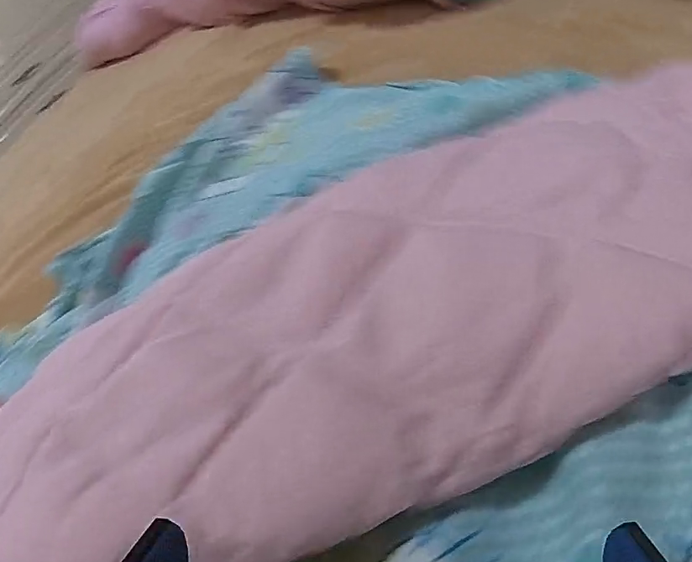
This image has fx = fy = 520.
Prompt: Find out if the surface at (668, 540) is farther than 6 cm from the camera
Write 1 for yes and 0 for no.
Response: 1

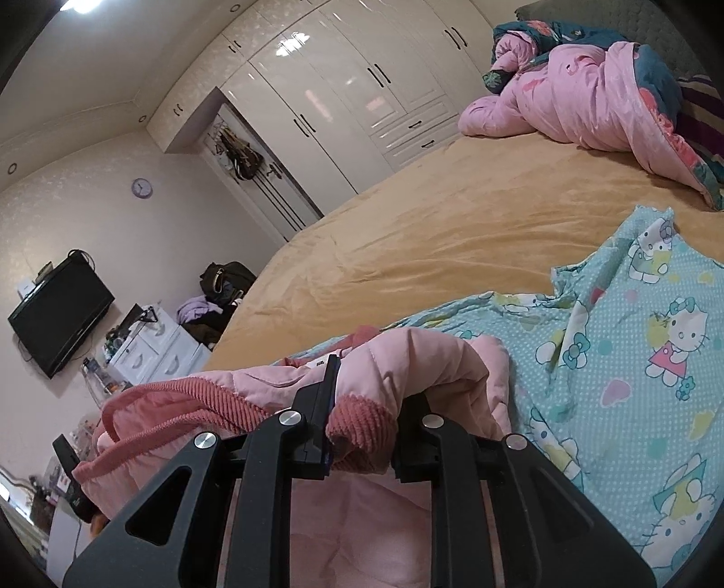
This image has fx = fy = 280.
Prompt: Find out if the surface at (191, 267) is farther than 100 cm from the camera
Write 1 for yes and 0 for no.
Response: 1

